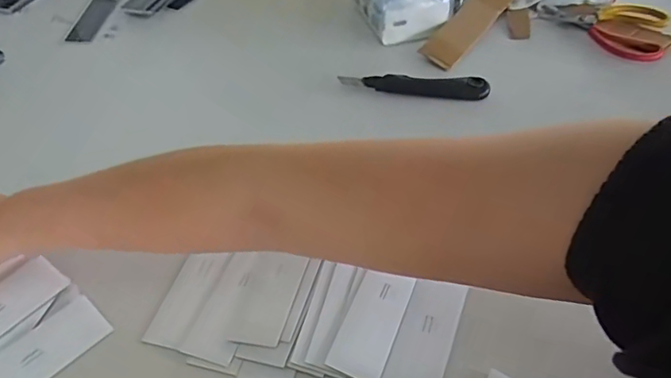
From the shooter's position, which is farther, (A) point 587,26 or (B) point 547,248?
(A) point 587,26

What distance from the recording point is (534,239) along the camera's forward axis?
0.262 m

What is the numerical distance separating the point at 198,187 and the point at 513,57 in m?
0.519

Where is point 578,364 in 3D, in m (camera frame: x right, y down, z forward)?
(0.189, 0.137, 0.404)

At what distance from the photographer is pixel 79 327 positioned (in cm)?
44.0

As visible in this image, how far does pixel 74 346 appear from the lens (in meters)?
0.430

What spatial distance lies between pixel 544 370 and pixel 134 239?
0.327 metres

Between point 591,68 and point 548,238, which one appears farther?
point 591,68

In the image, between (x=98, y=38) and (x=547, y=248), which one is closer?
(x=547, y=248)

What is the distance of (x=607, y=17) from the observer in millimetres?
764

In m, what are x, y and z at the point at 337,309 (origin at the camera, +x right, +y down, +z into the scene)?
(0.002, 0.096, 0.417)

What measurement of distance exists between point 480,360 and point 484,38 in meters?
0.467

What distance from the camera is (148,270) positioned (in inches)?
18.44

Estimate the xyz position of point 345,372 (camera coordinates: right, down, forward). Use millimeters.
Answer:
(8, 142, 405)

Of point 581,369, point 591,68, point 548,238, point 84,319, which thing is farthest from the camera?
point 591,68

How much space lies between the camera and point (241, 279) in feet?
1.476

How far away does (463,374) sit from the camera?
16.33 inches

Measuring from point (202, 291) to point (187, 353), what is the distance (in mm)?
53

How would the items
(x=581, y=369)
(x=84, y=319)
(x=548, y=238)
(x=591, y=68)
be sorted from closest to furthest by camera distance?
(x=548, y=238)
(x=581, y=369)
(x=84, y=319)
(x=591, y=68)

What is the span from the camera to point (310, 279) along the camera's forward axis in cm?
42.9

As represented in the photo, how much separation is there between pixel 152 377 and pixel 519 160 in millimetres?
328

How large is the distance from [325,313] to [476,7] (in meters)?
0.524

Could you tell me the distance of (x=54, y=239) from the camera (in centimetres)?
39.8
